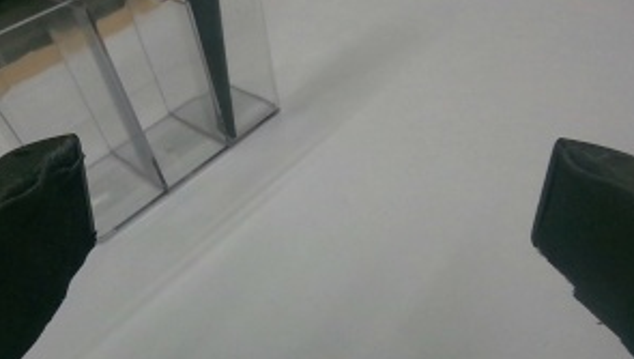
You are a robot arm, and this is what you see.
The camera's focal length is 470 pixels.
- Does the point at (295, 269) sit beyond the 40 cm mark from the camera?
- no
- What's the depth to the point at (503, 319)? Roughly is fine.
- 16 cm
- What is the direct line distance between the point at (295, 269) and the point at (594, 127)? Roughly is fine.
- 16 cm
- how far away is the point at (237, 153) from the camera in this shot
Roughly is fine.
- 24 cm
- camera distance: the point at (594, 127) less than the point at (458, 340)?
- no
